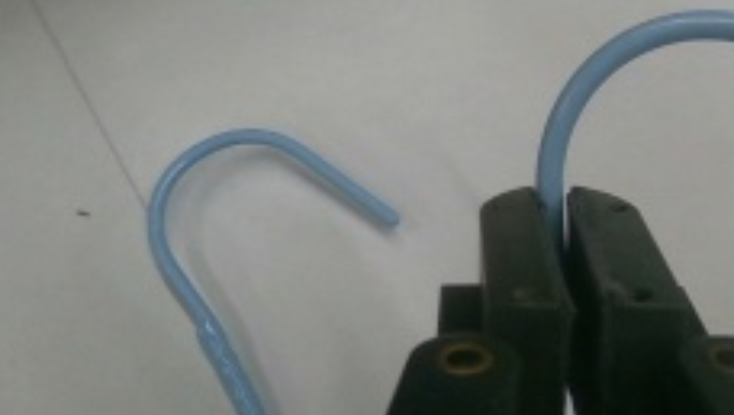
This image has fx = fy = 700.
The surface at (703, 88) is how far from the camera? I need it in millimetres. 203 millimetres
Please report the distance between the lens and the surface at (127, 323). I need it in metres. 0.193 metres
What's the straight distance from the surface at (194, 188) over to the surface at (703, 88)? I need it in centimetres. 15.4 centimetres
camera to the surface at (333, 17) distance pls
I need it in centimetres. 22.5 centimetres
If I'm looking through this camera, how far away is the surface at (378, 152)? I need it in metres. 0.206 metres
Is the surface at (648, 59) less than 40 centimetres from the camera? yes
